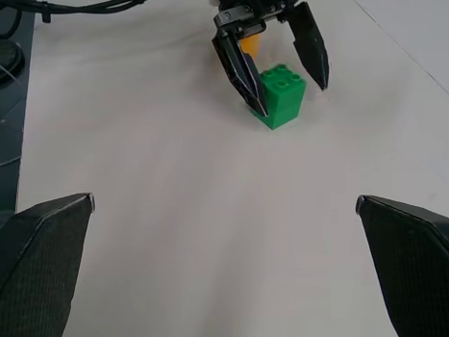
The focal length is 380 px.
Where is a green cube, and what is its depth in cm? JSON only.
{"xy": [283, 86], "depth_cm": 29.9}
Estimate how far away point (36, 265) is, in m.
0.067
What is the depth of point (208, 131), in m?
0.317
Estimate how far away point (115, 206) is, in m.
0.269
